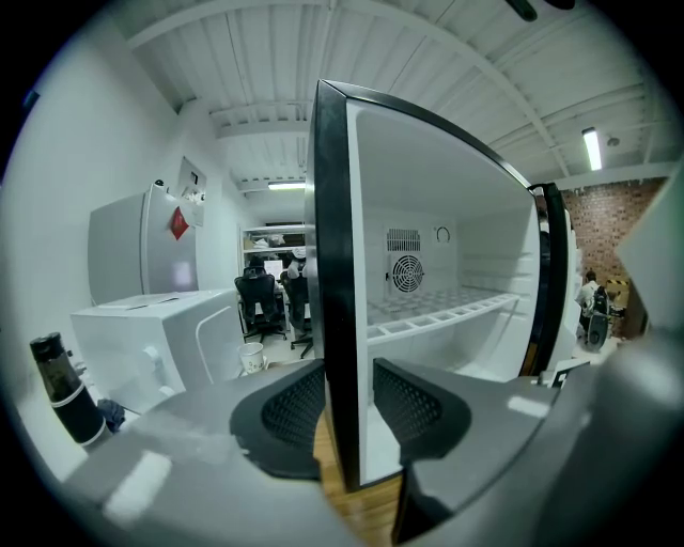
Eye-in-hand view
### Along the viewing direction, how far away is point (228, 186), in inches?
about 86.6 inches

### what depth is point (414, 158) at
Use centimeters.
about 14.8 centimeters

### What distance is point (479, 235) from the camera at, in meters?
about 0.318 meters

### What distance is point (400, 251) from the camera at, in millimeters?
about 340 millimeters

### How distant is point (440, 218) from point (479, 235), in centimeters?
about 10.4 centimeters

